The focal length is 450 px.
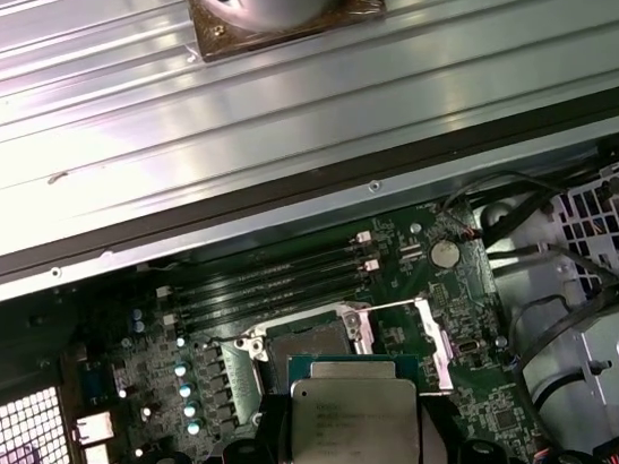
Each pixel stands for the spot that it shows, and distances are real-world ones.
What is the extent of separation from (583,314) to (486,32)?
0.799ft

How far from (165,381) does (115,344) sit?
0.047 m

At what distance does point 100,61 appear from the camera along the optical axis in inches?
15.21

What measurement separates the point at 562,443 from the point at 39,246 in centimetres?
35.7

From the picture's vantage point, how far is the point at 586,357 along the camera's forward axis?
23.8 centimetres

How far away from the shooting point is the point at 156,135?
14.81 inches

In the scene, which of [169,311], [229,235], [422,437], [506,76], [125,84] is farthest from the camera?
[125,84]

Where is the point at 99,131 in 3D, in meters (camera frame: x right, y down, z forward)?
(-0.178, -0.085, 0.380)

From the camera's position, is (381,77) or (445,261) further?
(381,77)

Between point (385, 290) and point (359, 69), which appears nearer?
point (385, 290)

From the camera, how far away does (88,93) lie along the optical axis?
384 mm

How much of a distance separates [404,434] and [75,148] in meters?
0.357

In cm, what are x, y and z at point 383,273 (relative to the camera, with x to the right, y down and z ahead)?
(5.4, 3.0, 32.6)

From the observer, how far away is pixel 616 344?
0.235 metres

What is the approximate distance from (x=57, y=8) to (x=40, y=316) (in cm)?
29.0

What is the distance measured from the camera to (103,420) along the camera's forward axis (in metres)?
0.301

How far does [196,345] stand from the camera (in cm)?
33.0

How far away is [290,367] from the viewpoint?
148 mm

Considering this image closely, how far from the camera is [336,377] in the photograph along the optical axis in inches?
5.75

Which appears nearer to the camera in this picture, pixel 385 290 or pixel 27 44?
pixel 385 290

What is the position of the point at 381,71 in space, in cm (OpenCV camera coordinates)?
(6.0, -13.3, 36.7)

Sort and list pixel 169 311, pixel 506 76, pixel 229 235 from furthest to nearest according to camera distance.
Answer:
pixel 506 76 → pixel 169 311 → pixel 229 235

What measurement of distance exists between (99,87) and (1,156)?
10.1 centimetres
